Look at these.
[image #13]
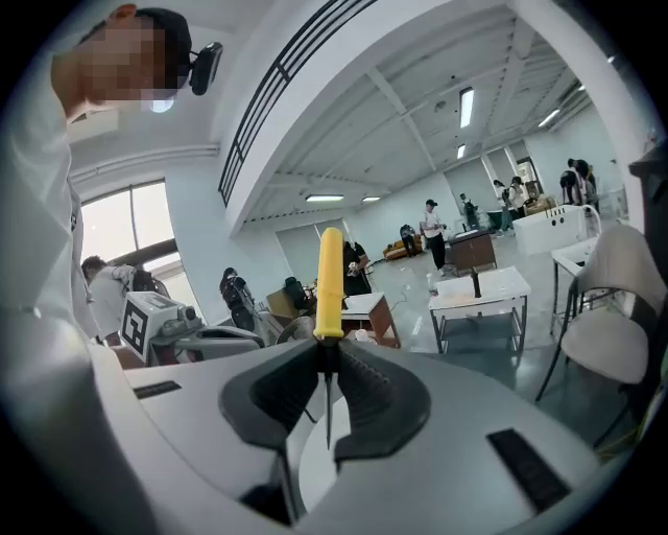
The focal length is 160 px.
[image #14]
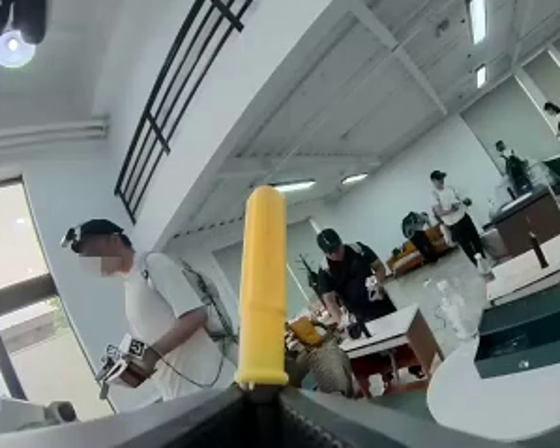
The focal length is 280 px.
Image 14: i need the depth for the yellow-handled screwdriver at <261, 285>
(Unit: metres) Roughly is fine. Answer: approximately 0.1 meters
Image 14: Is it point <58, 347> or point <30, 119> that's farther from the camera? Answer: point <30, 119>
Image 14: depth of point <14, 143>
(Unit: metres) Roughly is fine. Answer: approximately 3.1 meters
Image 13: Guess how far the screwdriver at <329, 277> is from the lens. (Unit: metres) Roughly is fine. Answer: approximately 0.1 meters
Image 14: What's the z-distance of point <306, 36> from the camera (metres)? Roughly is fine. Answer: approximately 1.7 meters
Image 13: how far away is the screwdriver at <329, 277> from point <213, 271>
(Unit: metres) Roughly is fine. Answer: approximately 3.9 meters
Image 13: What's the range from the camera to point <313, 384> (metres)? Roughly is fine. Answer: approximately 0.1 meters
